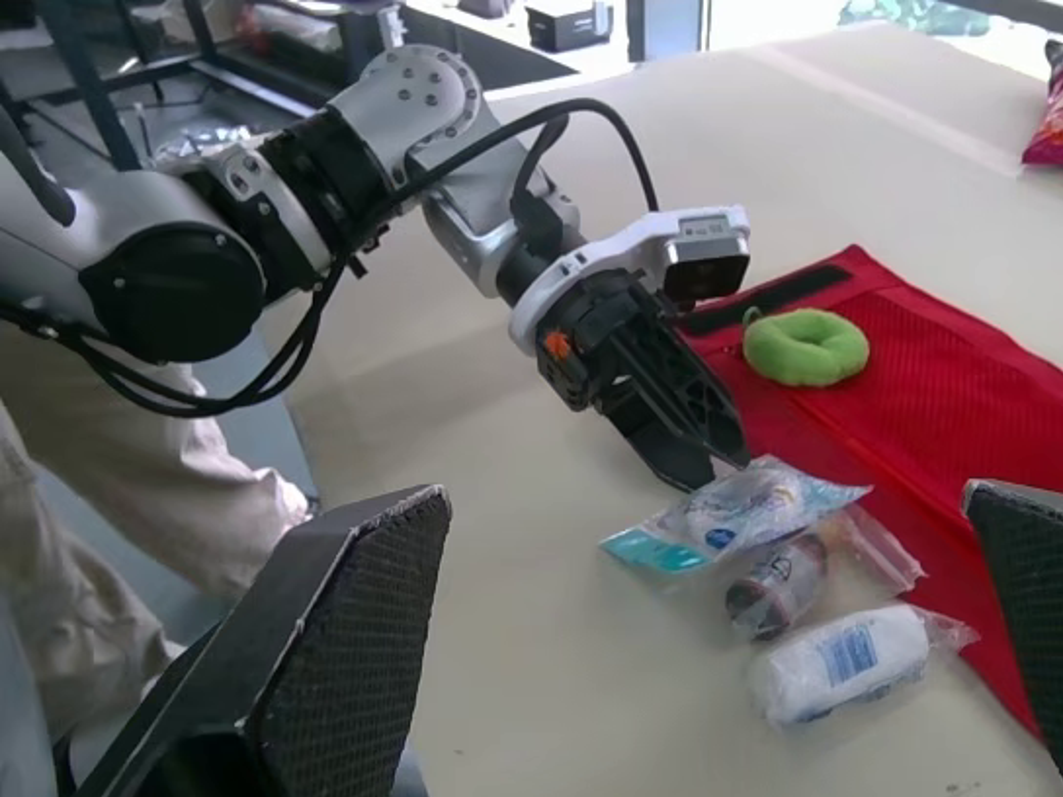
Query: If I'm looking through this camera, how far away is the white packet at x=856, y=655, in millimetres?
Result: 282 millimetres
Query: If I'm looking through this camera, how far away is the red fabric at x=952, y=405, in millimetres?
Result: 389 millimetres
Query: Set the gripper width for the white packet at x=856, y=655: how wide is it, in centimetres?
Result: 3.2 centimetres
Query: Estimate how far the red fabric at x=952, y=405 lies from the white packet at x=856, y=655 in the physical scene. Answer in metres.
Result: 0.168 metres
